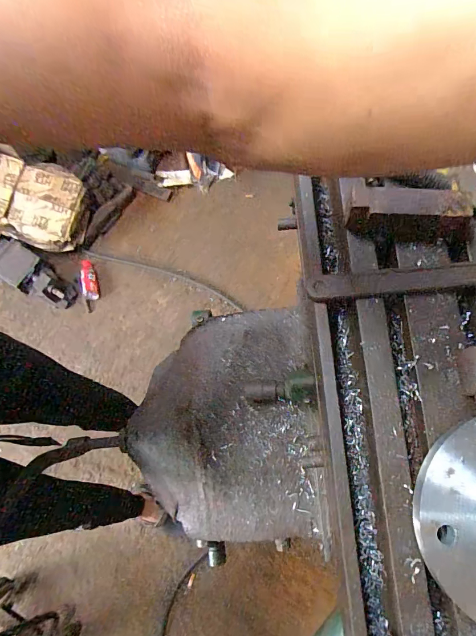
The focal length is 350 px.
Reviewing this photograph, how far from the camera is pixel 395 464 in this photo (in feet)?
0.833

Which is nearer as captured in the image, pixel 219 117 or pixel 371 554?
pixel 219 117

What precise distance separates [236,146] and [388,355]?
20.2 cm

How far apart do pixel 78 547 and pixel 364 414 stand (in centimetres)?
131.5

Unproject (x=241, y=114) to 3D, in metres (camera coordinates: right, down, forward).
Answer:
(0.005, -0.093, 0.187)

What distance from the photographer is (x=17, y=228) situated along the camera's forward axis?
1386mm

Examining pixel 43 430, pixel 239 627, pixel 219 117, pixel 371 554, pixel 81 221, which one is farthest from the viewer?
pixel 81 221

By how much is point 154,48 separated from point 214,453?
1.259 feet

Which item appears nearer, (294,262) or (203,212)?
(294,262)

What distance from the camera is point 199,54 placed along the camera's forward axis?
0.177 metres

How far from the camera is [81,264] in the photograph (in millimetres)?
1437

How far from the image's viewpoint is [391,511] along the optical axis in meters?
0.244

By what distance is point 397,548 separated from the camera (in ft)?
0.762

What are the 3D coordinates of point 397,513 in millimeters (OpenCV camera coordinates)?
(126, 154, 242)

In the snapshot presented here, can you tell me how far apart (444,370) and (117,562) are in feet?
4.179

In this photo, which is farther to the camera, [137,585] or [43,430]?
[137,585]

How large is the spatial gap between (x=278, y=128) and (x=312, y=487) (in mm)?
378

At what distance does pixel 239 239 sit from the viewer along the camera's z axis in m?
1.420

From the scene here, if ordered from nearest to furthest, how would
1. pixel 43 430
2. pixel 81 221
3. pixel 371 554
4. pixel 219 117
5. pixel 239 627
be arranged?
pixel 219 117, pixel 371 554, pixel 43 430, pixel 239 627, pixel 81 221

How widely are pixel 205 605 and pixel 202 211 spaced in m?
1.422

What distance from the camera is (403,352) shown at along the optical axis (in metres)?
0.291

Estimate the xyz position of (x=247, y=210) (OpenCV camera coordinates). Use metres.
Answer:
(0.056, -0.389, 1.442)

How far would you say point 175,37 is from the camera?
0.177 meters
